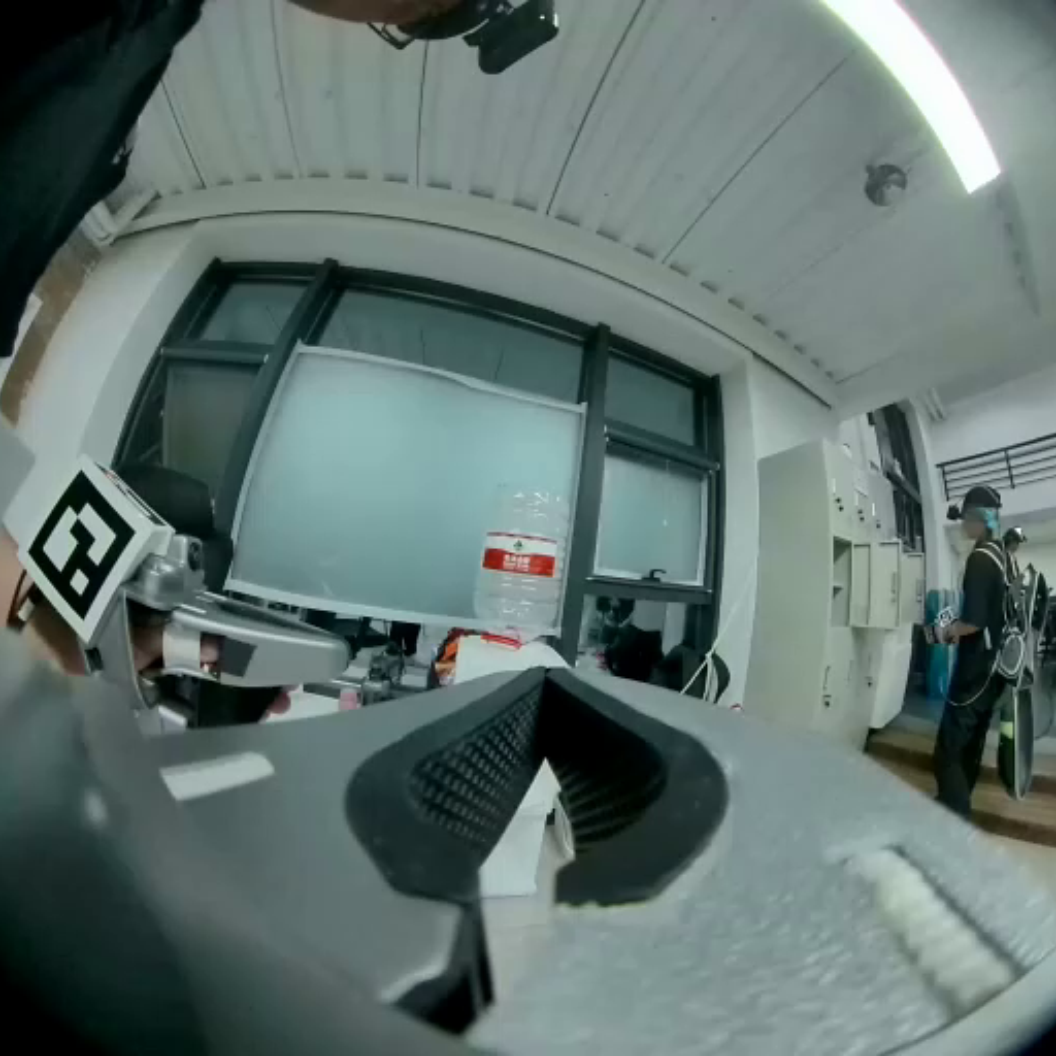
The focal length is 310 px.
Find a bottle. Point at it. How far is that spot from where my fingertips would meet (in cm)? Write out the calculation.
Where the fingertips would meet: pixel (525, 668), depth ≈ 10.7 cm
Bottle: pixel (516, 592), depth ≈ 77.3 cm
Ahead = object depth - fingertip depth = 77.3 - 10.7 = 66.6 cm
Right of the fingertips ≈ -6.5 cm
Down from the fingertips ≈ 12.6 cm
Distance = sqrt(ahead^2 + right^2 + down^2) = sqrt(66.6^2 + (-6.5)^2 + 12.6^2) = 68.1 cm
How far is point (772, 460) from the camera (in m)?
1.46
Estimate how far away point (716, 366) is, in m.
1.84
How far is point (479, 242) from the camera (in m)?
1.24
